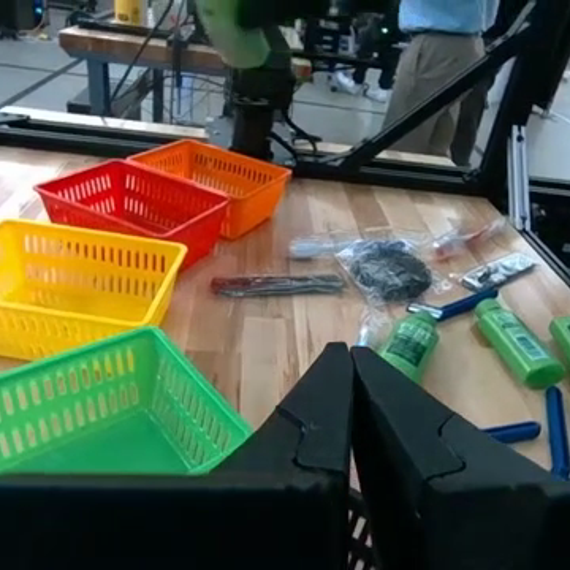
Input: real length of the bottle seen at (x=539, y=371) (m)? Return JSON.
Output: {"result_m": 0.093}
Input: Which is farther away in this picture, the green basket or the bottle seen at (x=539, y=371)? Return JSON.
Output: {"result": "bottle"}
